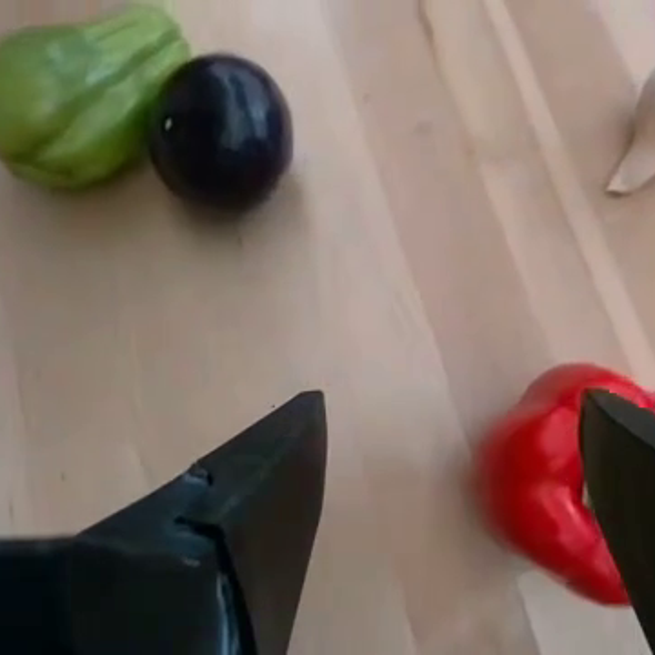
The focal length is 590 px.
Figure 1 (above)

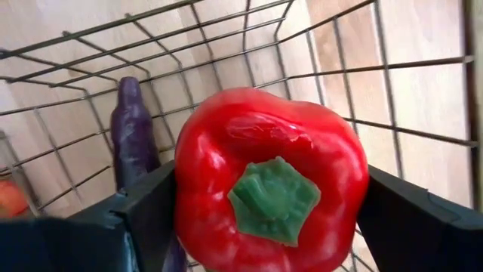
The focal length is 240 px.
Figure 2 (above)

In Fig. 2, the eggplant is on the left.
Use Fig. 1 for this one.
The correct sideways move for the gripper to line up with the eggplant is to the left.
